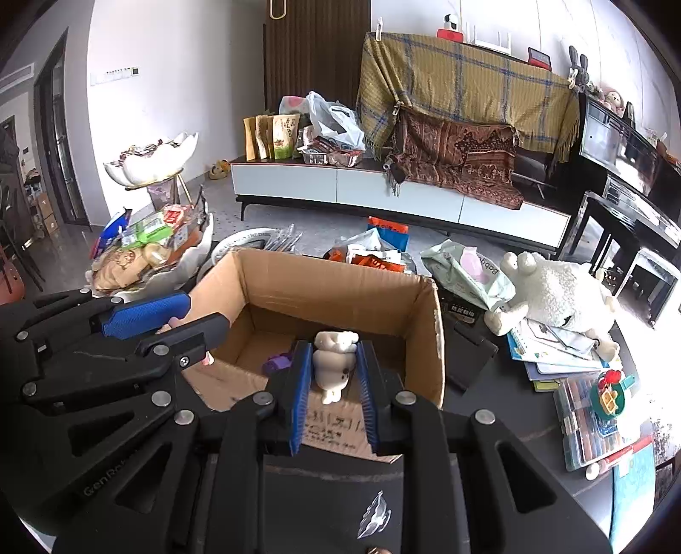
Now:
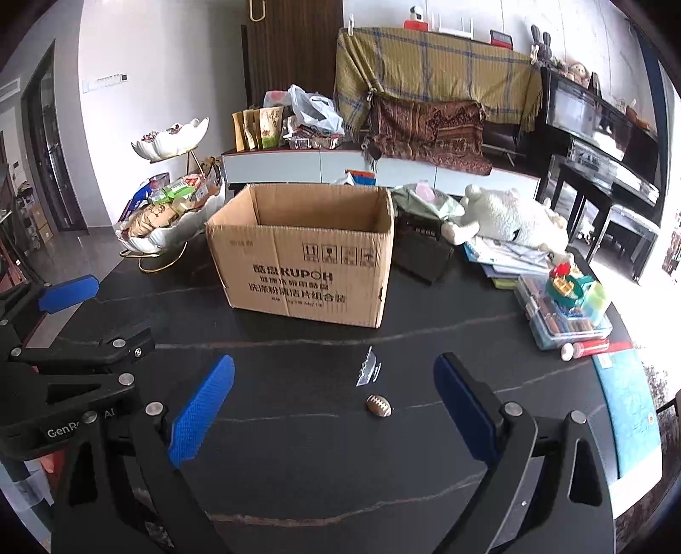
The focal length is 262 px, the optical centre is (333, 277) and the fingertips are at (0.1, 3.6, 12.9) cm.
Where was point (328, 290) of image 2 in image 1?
[334, 439]
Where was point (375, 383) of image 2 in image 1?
[381, 533]
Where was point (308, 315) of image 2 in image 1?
[305, 443]
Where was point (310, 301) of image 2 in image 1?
[309, 438]
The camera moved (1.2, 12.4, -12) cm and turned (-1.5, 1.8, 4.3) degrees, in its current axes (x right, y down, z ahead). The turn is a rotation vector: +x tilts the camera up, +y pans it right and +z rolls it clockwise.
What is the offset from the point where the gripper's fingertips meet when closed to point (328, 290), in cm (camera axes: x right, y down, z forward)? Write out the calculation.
Match in image 1: (334, 439)
Lens distortion: too large to triangulate
Depth by eye ≈ 32.8 cm
Right of the camera = (x - centre x) × depth / focal length = (328 - 333) × 32.8 / 262 = -0.6 cm
Down from the camera = (y - centre y) × depth / focal length = (290 - 277) × 32.8 / 262 = 1.6 cm
From the fingertips = (right, down, depth) - fingertips = (-0.6, 1.6, 32.8) - (0.1, 3.6, 12.9) = (-0.7, -2.0, 19.9) cm
If I closed now, would that point be between the fingertips? no
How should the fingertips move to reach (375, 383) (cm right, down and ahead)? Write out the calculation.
Match in image 1: (381, 533)
Lens distortion: too large to triangulate
Depth by eye ≈ 29.9 cm
Right of the camera ≈ 5.1 cm
Down from the camera ≈ 12.9 cm
From the fingertips = (right, down, depth) - fingertips = (5.1, 12.9, 29.9) - (0.1, 3.6, 12.9) = (5.0, 9.3, 17.0) cm
If I closed now, would that point be between the fingertips? no
